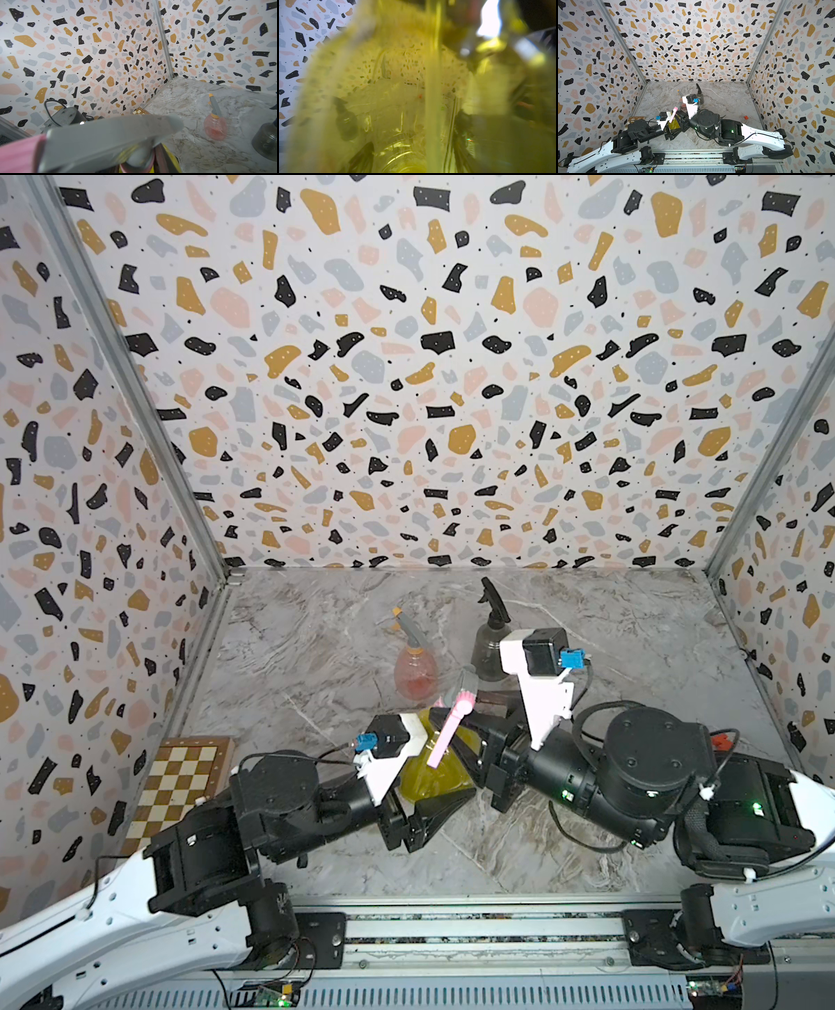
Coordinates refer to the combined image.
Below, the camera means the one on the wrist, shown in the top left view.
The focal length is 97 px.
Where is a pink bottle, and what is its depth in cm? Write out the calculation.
Position in the image: (214, 129)
Endpoints: (209, 93), (218, 140)
Size in the image = sqrt((218 - 209)**2 + (140 - 93)**2) = 48 px
Physical size ~ 21.2 cm
Depth = focal length * physical size / size in the image = 97 * 21.2 / 48 = 42.8 cm
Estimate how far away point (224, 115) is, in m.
0.504
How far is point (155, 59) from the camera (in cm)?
82.7
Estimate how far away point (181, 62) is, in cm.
81.1
